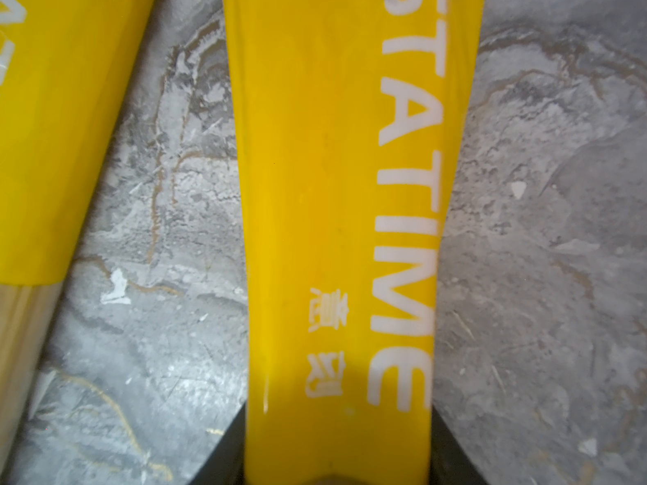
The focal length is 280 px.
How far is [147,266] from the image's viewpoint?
0.362 ft

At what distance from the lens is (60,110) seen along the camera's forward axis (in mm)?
94

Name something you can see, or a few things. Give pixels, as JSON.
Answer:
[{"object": "yellow film", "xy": [337, 209]}]

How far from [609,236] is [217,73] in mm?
156

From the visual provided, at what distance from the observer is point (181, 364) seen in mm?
108

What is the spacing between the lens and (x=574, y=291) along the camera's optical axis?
0.312 ft

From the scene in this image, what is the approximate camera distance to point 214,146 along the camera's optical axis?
0.356ft

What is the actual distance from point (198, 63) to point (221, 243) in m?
0.067

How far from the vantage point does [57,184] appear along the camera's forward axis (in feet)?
0.320

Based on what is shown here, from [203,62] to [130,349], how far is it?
0.357 ft

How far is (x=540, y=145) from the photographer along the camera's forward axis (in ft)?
0.318

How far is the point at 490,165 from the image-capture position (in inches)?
3.89

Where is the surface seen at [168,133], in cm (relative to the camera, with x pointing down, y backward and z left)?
(-4.0, -11.1, 6.1)

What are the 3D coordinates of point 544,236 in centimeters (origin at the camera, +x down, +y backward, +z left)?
(-0.2, -9.6, -8.0)

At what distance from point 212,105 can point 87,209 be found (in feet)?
0.208
